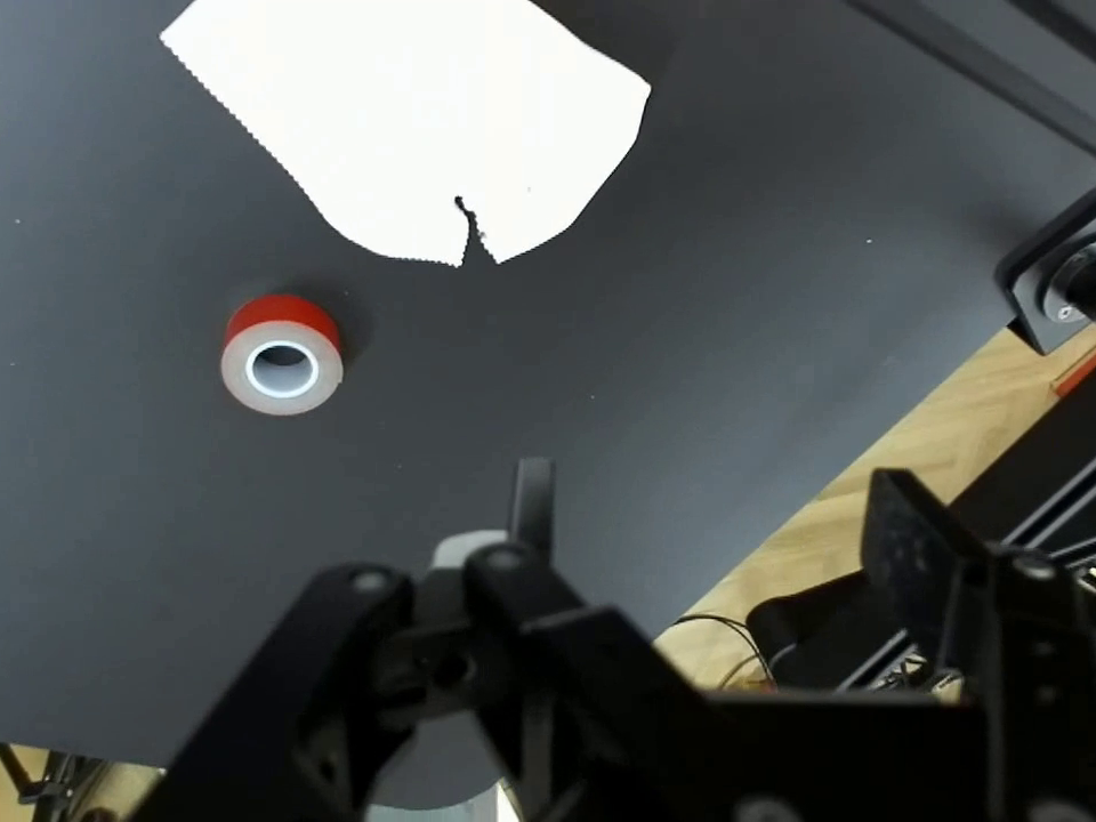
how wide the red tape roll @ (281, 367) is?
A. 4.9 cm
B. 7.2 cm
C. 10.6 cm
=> A.
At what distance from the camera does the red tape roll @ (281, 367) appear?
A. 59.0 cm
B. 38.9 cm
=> B.
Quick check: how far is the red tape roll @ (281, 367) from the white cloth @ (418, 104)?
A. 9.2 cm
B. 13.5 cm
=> B.
